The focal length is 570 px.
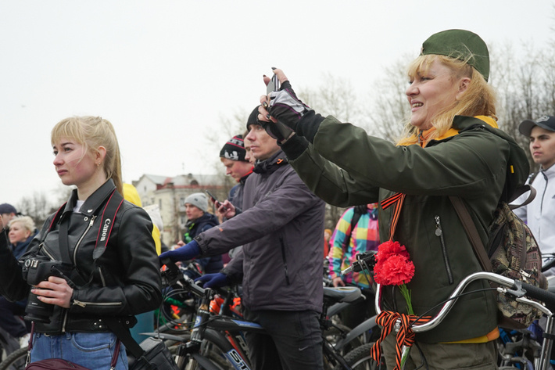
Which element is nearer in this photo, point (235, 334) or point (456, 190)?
point (456, 190)

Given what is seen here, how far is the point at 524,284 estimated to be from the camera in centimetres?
197

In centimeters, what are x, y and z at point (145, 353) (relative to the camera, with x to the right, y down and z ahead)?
(-63, 81, 273)

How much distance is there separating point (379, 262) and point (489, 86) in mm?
887

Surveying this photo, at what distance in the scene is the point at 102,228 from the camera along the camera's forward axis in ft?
8.70

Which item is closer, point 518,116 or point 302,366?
point 302,366

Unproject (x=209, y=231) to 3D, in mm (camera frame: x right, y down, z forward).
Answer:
(-415, 288, 3516)

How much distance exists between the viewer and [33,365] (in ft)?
8.12

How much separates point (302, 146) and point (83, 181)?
1.14m

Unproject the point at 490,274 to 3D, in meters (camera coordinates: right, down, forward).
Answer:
(0.74, 0.31, 1.99)

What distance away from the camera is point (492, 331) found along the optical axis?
86.0 inches

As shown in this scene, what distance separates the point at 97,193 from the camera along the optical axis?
278 cm

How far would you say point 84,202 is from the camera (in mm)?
2764

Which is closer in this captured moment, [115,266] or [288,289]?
[115,266]

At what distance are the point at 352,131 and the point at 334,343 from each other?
362 cm

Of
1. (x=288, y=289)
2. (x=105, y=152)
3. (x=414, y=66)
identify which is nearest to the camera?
(x=414, y=66)

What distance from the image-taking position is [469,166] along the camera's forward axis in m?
2.04

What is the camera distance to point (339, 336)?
496 centimetres

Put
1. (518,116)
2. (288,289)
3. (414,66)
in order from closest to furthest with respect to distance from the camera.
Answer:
(414,66), (288,289), (518,116)

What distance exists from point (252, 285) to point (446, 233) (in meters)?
1.87

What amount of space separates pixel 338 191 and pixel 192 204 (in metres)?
5.75

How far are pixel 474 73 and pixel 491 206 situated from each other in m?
0.57

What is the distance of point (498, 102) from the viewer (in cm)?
249
